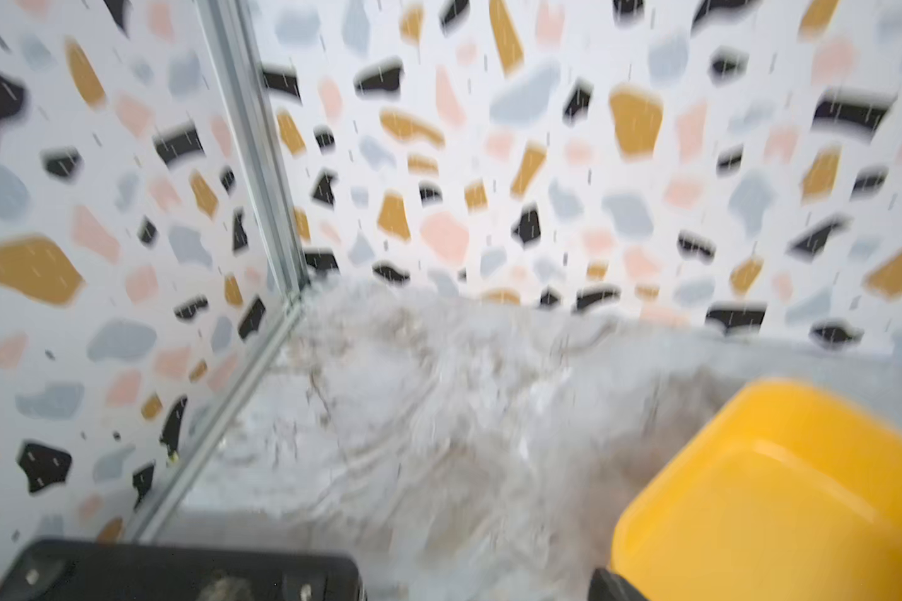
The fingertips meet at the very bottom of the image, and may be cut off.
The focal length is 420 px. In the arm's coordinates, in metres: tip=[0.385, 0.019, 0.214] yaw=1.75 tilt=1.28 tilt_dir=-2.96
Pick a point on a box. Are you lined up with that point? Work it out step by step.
Box: pixel (805, 539)
Spot straight below the gripper: below the image
Gap right in the image ~ 0.279 m
Gap up in the image ~ 0.102 m
Image right, in the arm's axes = (cos(yaw), sin(yaw)) = (cos(1.75), sin(1.75)) = (-0.178, 0.984)
Image up, in the arm's axes = (-sin(yaw), cos(yaw)) = (-0.984, -0.178)
Move = gap right * image right + gap up * image up = 0.279 * (-0.178, 0.984) + 0.102 * (-0.984, -0.178) = (-0.150, 0.256) m
New position = tip + move = (0.385, 0.019) + (-0.150, 0.256) = (0.235, 0.275) m
Length of the move = sqrt((-0.150)**2 + 0.256**2) = 0.297 m
Lined up (within 0.02 m)? 0.297 >= 0.02, so no
